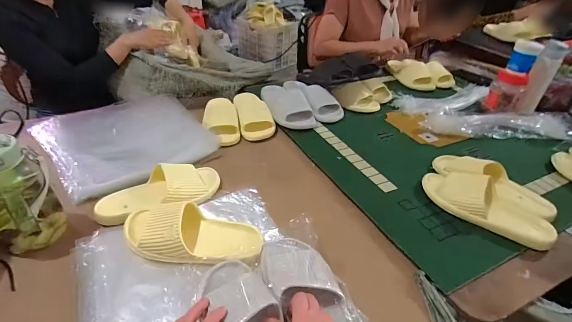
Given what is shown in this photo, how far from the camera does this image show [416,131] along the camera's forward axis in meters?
0.983

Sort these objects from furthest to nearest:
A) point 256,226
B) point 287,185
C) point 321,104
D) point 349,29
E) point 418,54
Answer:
point 418,54
point 349,29
point 321,104
point 287,185
point 256,226

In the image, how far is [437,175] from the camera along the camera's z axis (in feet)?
2.453

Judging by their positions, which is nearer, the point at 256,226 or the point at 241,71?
the point at 256,226

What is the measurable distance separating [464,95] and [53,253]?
1328 mm

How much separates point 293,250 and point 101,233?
33.9 cm

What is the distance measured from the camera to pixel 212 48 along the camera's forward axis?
1239 millimetres

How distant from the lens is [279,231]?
23.52 inches

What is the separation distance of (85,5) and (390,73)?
43.01 inches

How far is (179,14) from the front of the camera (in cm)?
117.8

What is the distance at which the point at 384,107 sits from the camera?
1092mm

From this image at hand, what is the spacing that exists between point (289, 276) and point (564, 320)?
0.451 meters

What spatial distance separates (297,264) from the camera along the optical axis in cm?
49.6

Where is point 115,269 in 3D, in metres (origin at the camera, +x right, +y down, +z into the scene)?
(-0.275, 0.175, 0.509)

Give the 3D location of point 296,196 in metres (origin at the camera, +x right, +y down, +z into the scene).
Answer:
(0.022, 0.076, 0.679)

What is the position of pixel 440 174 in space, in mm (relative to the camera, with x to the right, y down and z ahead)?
(368, 32, 770)

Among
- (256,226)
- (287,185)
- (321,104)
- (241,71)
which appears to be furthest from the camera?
(241,71)

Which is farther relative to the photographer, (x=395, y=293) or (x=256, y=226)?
(x=256, y=226)

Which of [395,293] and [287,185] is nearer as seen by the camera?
[395,293]

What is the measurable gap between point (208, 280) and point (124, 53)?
0.855 m

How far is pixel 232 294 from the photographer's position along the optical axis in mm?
458

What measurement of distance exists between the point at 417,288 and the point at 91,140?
2.596 ft

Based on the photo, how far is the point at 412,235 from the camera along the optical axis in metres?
0.650
